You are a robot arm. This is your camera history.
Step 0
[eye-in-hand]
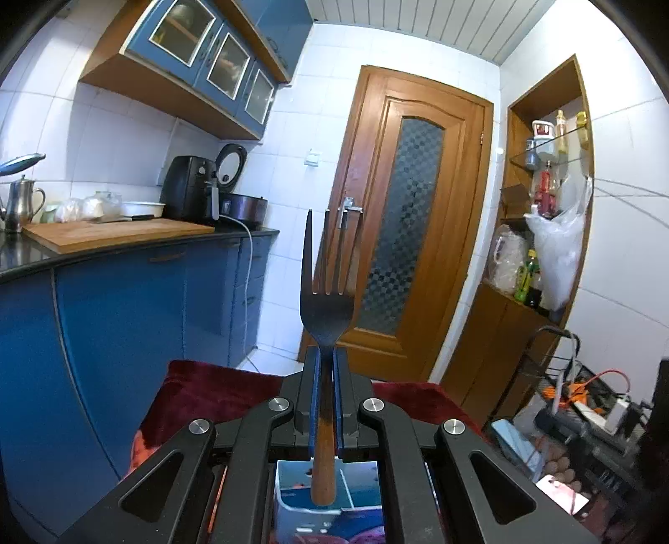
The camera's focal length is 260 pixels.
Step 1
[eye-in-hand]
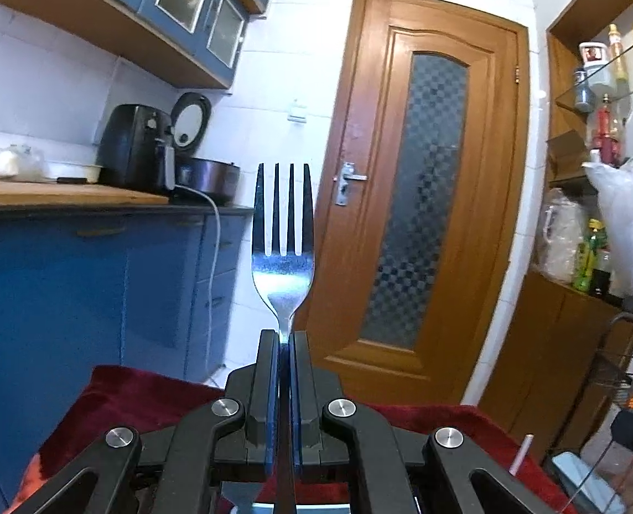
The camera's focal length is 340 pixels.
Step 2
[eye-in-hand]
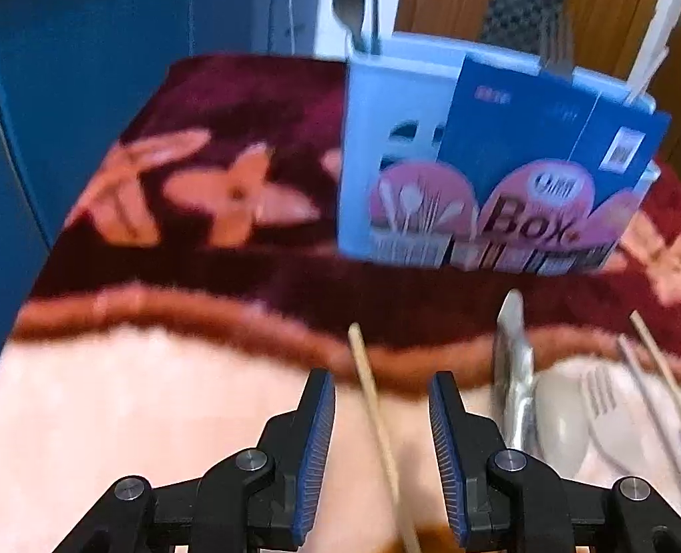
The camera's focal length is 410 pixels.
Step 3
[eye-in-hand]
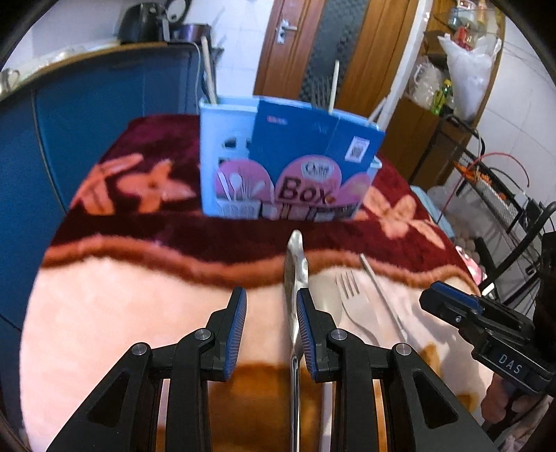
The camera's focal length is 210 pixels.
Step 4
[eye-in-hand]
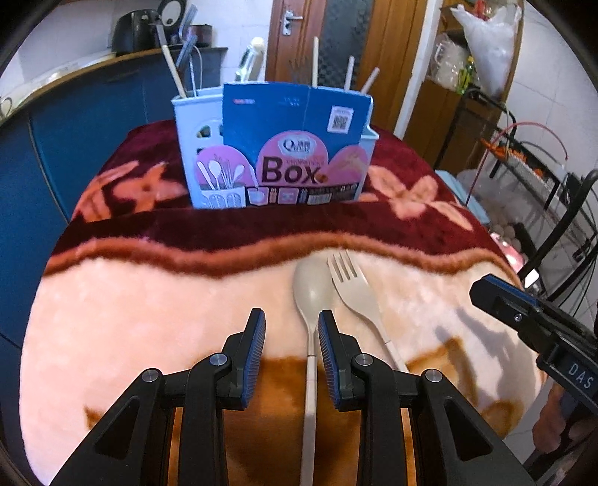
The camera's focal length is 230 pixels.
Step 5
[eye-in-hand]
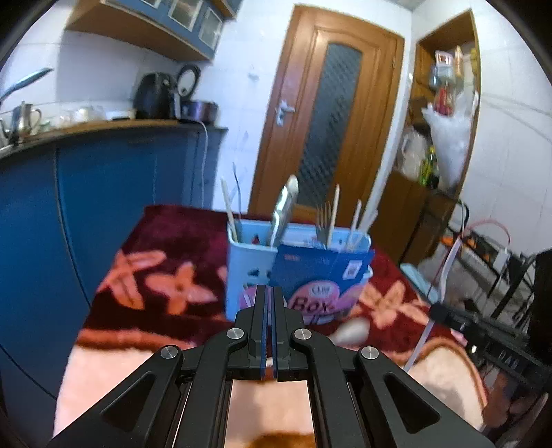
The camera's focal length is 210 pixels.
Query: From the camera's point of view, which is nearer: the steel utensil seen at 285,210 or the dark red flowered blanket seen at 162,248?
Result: Closer: the steel utensil
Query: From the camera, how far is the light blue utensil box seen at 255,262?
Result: 210 mm or so.
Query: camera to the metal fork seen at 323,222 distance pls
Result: Somewhere near 274 mm.
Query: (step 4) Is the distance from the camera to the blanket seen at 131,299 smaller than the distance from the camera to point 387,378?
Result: No
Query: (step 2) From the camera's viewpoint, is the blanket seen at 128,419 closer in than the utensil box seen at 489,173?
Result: Yes
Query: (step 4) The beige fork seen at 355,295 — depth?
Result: Its depth is about 164 mm.
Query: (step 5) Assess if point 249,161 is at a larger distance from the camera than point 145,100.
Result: Yes
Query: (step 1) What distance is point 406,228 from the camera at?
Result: I'd estimate 1361 mm.
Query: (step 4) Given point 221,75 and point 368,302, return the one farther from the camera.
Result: I'd go with point 221,75.
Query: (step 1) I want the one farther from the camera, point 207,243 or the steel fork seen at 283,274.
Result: Point 207,243 is the farther one.
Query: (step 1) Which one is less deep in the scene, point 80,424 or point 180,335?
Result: Point 80,424 is nearer the lens.
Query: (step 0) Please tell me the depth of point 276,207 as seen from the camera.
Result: About 1428 mm from the camera.
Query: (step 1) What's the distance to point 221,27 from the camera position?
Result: The depth is 1138 mm.
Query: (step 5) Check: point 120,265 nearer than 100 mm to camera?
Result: No
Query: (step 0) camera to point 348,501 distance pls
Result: About 177 mm.
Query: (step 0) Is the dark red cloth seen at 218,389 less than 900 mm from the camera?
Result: Yes
